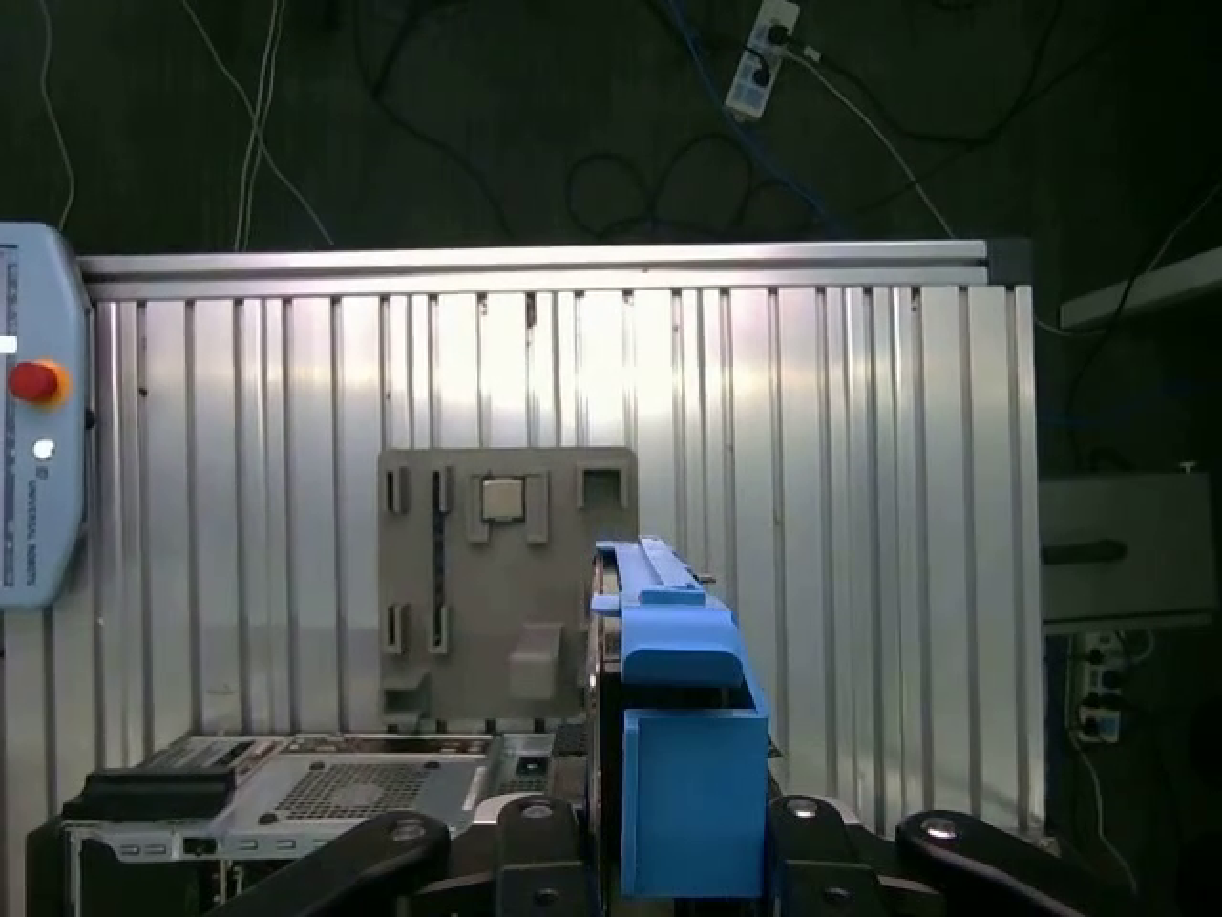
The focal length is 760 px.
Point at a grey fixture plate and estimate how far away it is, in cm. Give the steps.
Location: (506, 575)
Edges: (508, 449), (508, 719)
Apparent span = 719 - 449 = 270 px
Physical span ~ 21.7 cm
Depth = focal length * physical span / apparent span = 760 * 21.7 / 270 = 61.1 cm
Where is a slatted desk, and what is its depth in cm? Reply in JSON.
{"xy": [860, 480], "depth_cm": 62.4}
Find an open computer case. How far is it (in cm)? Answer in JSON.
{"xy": [289, 791], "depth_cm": 49.6}
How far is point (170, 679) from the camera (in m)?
0.614
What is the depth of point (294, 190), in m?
1.466
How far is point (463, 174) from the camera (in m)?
1.464
